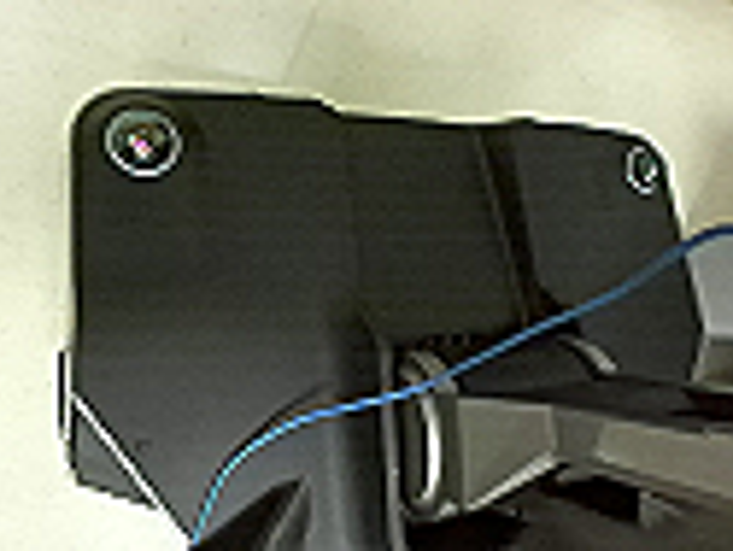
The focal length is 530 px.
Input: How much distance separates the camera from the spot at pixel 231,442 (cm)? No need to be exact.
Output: 40
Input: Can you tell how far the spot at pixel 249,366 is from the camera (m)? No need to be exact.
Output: 0.42
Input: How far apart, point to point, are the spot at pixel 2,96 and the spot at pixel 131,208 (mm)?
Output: 385
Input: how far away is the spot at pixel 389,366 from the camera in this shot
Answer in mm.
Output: 403
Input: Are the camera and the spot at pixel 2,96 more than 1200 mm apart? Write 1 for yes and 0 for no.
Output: 0
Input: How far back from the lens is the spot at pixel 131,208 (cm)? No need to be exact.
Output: 42
